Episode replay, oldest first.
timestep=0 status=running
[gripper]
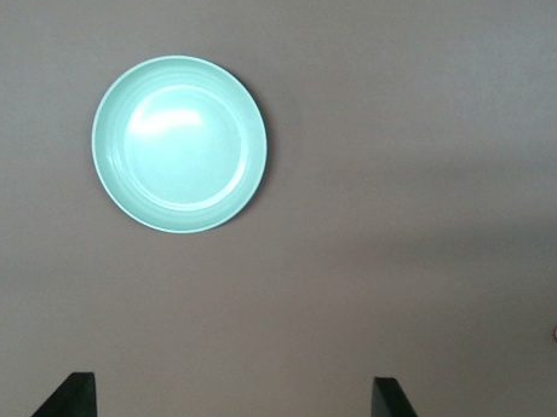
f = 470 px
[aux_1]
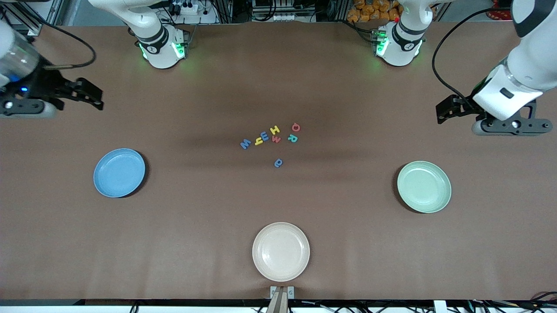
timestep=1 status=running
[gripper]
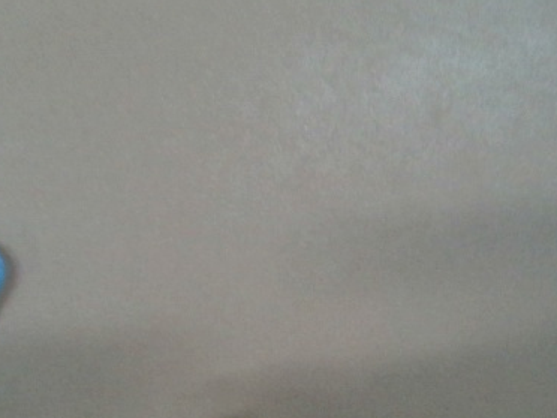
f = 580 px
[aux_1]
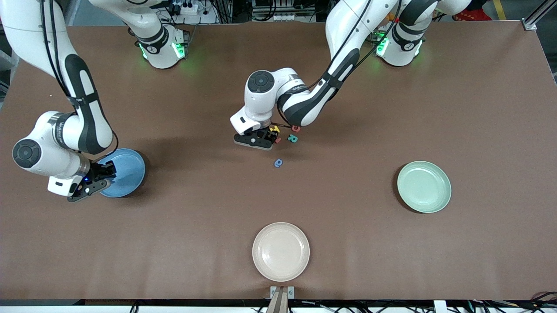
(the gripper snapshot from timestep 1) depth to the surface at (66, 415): 20.6 centimeters.
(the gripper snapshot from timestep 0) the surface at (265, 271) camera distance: 58.3 centimeters.
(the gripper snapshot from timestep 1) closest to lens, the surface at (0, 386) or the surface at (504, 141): The surface at (0, 386).
